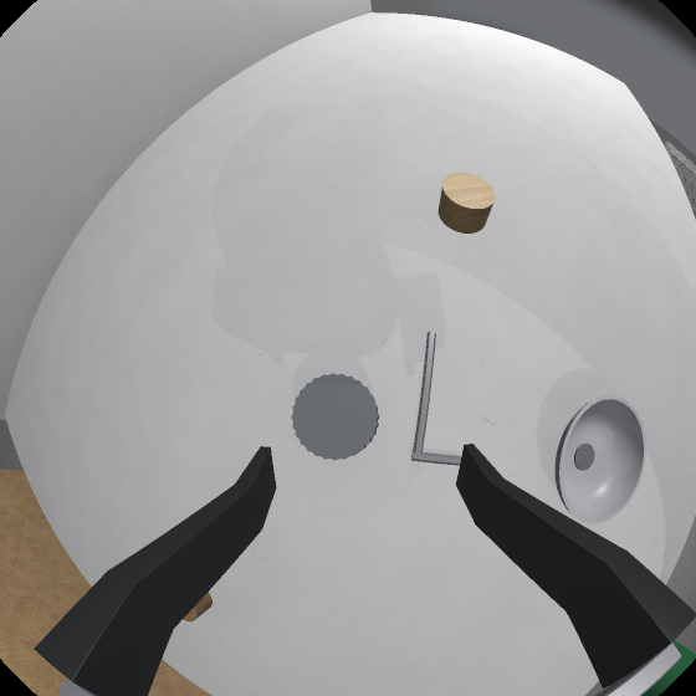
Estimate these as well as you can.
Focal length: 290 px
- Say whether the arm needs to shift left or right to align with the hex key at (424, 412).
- Right
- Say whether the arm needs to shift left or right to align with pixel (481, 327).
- Right
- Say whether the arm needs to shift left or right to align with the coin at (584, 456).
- Right
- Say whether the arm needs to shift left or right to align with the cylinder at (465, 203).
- Right
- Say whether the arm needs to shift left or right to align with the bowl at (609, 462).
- Right
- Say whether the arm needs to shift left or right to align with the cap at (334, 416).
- Left
